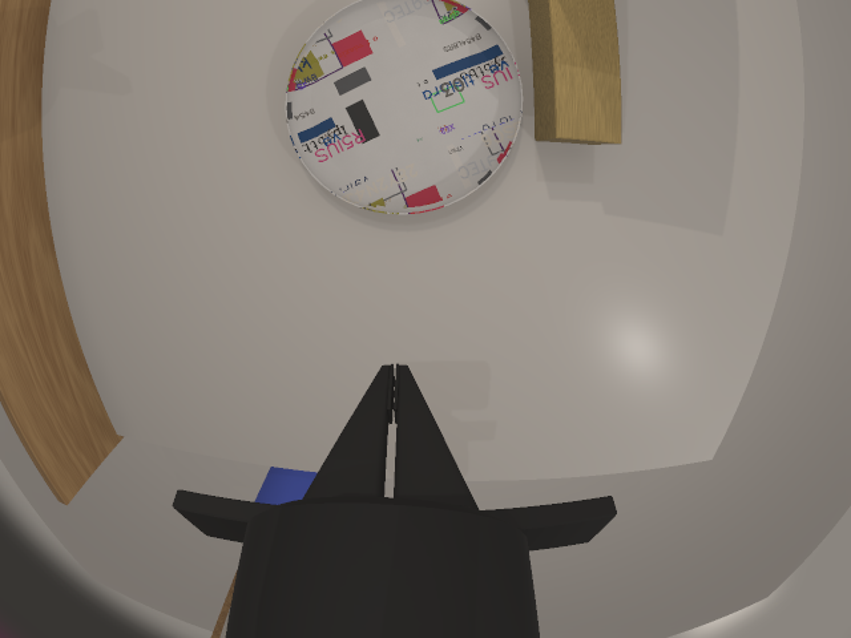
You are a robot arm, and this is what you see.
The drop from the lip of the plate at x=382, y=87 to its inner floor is 0.013 metres.
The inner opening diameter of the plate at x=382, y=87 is 0.157 metres.
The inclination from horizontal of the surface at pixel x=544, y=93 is 90 degrees.
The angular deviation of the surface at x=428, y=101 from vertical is 90 degrees.
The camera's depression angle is 66 degrees.
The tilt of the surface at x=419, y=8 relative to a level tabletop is 35 degrees.
